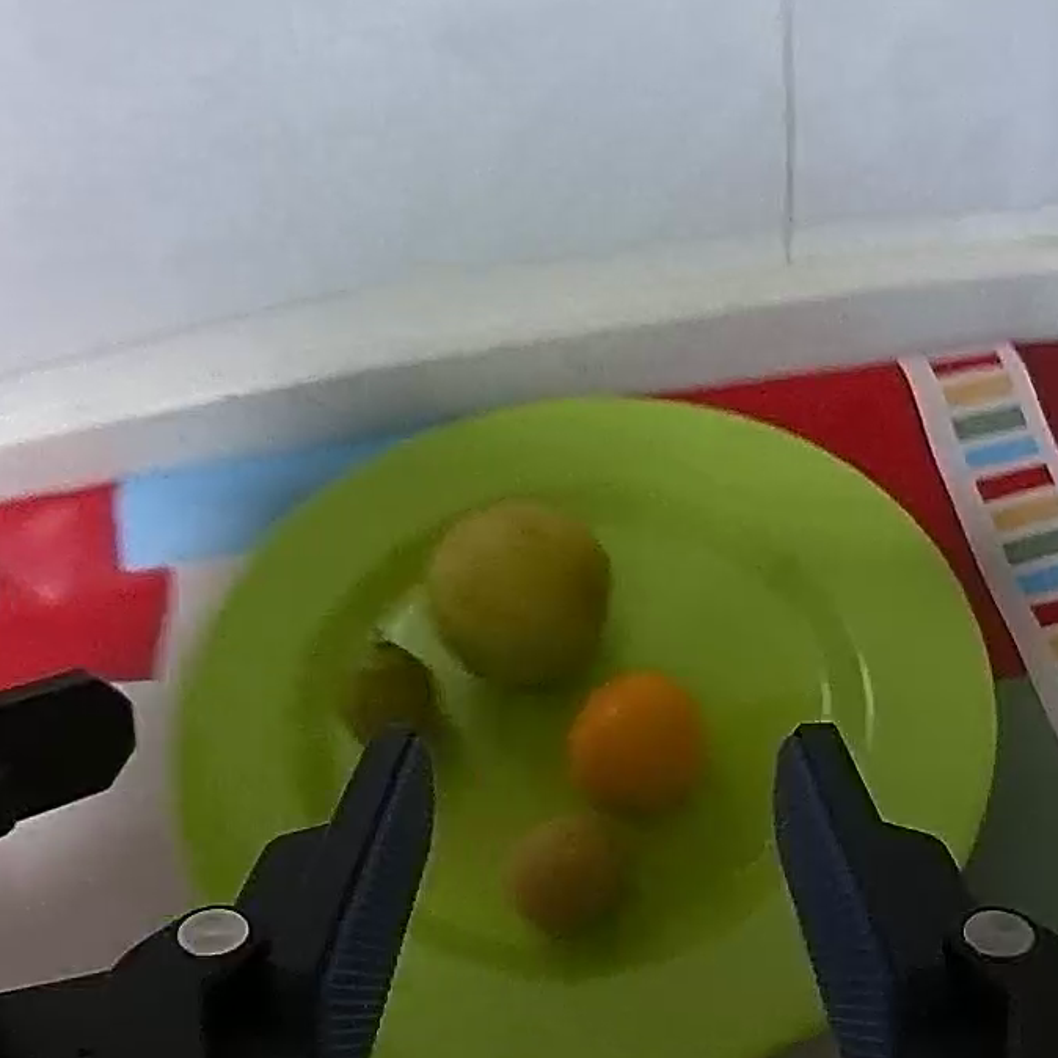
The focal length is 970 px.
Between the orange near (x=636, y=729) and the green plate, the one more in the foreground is the orange.
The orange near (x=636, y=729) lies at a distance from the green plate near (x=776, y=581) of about 0.077 m.
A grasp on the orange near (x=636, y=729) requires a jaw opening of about 0.033 m.
